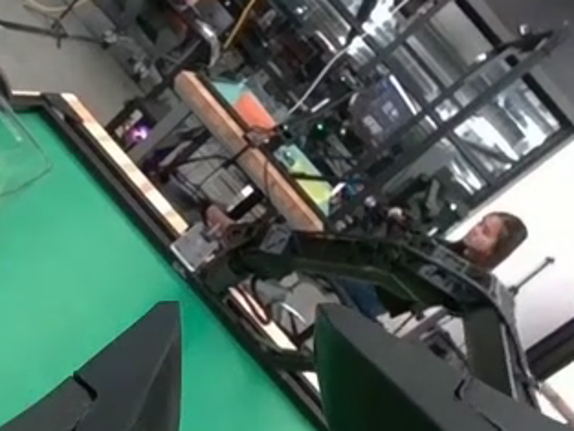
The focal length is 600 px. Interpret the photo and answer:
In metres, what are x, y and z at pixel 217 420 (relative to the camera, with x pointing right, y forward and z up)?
(-0.080, 0.660, -0.231)

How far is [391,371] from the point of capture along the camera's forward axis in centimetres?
7.9

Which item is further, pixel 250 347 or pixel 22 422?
pixel 250 347

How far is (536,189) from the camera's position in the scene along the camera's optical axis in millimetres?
4649

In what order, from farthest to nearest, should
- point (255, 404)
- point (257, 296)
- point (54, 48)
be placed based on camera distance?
point (54, 48) > point (257, 296) > point (255, 404)

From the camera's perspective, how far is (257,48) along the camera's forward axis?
448.4 centimetres

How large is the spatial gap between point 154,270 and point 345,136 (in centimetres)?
275.4

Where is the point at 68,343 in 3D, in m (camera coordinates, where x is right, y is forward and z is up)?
(-0.203, 0.528, -0.120)

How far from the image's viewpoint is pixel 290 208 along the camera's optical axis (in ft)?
6.908

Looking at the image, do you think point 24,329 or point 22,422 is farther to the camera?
point 24,329

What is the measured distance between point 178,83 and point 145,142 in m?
0.303

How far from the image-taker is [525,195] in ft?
15.333

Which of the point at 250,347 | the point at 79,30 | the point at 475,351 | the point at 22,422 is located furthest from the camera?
the point at 79,30

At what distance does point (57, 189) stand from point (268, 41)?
156.11 inches

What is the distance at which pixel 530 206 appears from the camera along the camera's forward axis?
15.272 feet

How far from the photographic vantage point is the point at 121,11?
14.514 feet

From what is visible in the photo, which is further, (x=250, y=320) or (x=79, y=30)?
(x=79, y=30)

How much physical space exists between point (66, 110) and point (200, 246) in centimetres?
29.4

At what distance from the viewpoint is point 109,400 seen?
0.065m

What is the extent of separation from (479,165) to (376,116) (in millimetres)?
1790

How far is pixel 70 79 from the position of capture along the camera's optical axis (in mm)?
3401

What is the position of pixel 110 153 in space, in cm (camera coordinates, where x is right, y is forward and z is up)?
(-28.8, 93.9, 10.2)

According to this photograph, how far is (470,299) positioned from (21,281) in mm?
425
